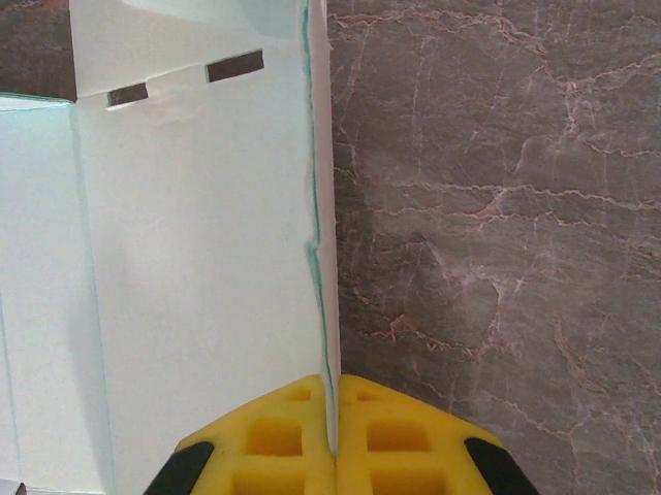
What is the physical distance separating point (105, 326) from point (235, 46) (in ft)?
0.332

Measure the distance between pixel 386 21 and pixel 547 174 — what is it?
8.1 cm

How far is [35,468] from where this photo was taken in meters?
0.155

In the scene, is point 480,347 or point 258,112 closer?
point 258,112

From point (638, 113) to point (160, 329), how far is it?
0.578ft

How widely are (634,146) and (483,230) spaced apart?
0.057 meters

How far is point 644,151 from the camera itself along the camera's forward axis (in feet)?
0.445

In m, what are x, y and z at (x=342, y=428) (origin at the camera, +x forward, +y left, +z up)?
(0.068, -0.001, -0.031)

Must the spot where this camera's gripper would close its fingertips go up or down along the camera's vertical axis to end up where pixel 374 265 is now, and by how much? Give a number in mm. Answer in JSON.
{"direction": "up", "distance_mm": 27}

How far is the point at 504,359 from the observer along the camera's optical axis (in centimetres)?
13.9

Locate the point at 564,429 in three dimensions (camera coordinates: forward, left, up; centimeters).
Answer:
(13.5, -7.8, -6.3)

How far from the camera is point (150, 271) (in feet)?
0.428

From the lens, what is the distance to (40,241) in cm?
14.1

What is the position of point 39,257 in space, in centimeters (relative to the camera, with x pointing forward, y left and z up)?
(14.2, 10.4, -0.5)

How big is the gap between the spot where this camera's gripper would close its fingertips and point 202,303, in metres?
0.055

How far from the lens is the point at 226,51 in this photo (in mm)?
119

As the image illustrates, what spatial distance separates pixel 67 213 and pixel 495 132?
0.152 metres

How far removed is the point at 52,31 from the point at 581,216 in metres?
0.223

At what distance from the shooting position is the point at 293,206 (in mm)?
116

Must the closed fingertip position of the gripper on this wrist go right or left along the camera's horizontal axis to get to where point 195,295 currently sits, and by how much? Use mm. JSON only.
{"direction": "left", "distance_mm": 44}

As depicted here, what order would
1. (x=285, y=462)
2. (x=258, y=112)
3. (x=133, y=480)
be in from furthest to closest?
(x=133, y=480)
(x=258, y=112)
(x=285, y=462)

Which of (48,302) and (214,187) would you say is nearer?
(214,187)

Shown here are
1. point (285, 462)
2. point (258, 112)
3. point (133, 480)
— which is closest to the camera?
point (285, 462)

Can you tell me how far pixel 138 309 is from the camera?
133 millimetres

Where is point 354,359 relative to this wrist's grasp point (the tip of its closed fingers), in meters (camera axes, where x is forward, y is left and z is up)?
(0.053, -0.007, -0.007)

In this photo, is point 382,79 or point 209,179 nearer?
point 209,179

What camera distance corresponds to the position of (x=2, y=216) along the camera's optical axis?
0.470 ft
